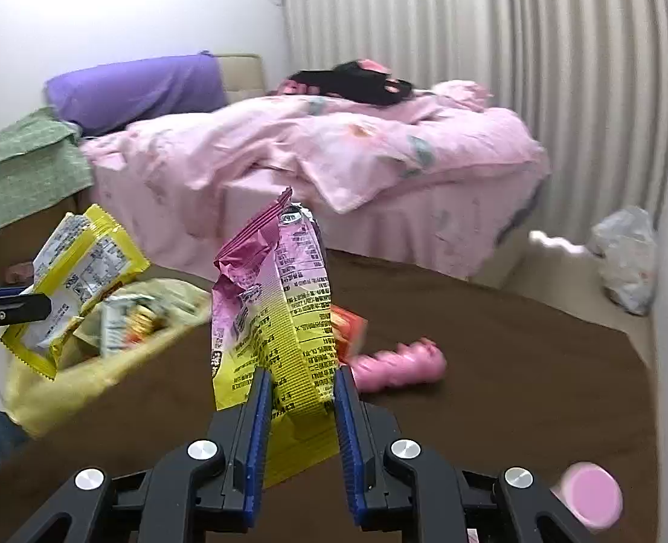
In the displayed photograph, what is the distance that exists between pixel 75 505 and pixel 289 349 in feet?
0.27

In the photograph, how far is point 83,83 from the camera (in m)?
1.55

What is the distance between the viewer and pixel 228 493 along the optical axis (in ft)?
0.21

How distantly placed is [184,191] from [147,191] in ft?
1.34

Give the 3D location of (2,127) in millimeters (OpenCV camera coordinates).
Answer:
(-1801, -839, 1335)

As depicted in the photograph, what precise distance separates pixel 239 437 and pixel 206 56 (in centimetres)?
267.4

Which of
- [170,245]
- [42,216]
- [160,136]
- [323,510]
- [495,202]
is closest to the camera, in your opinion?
[323,510]

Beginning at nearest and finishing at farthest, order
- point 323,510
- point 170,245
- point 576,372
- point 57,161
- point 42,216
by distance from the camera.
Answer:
point 323,510, point 576,372, point 170,245, point 57,161, point 42,216

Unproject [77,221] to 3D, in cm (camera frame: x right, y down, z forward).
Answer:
(-18.3, -3.8, 22.2)

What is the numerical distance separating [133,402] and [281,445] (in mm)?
256

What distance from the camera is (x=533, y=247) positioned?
6.115 feet

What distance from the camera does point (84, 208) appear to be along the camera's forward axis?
5.351ft

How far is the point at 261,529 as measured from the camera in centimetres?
21.0

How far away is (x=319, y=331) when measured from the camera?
0.12 m

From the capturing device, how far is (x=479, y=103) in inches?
59.03

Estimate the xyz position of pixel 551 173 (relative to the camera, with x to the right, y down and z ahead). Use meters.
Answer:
(1.244, -0.559, 1.820)

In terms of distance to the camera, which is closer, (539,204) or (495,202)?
(495,202)

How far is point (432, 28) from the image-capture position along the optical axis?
1941 mm

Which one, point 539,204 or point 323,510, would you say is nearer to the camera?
point 323,510

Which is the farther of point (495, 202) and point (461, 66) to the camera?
point (461, 66)

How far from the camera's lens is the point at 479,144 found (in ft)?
2.31

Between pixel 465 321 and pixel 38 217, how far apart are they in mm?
2171

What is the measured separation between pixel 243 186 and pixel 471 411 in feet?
1.99
